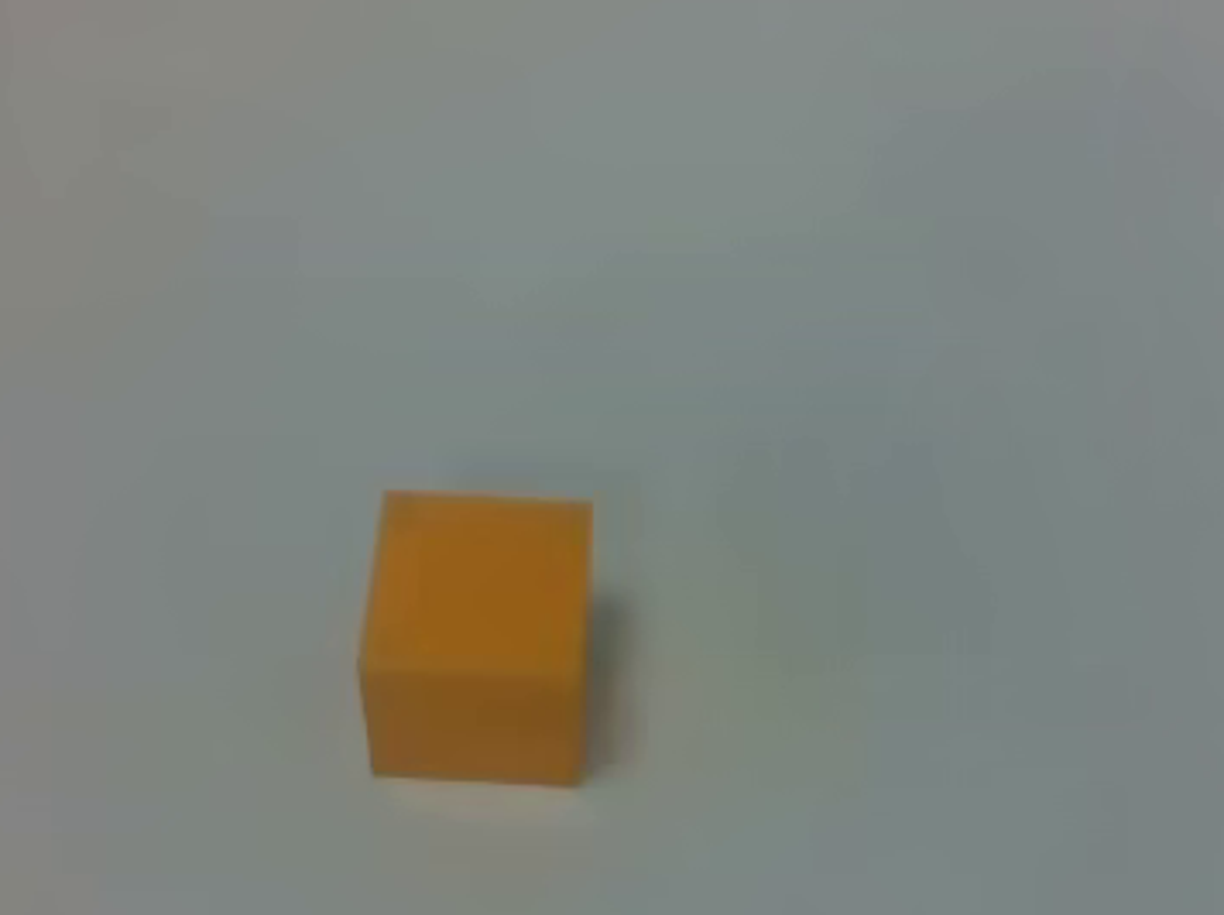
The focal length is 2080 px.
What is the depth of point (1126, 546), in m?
0.45
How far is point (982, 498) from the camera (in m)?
0.45
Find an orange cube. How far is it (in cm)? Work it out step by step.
Location: (478, 635)
Edge pixels: (471, 780), (481, 496)
Apparent span = √((481 − 471)² + (780 − 496)²) = 284 px
Physical span ≈ 5.4 cm
Distance = focal length × physical span / apparent span = 2080 × 5.4 / 284 = 39.5 cm
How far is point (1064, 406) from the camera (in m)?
0.47
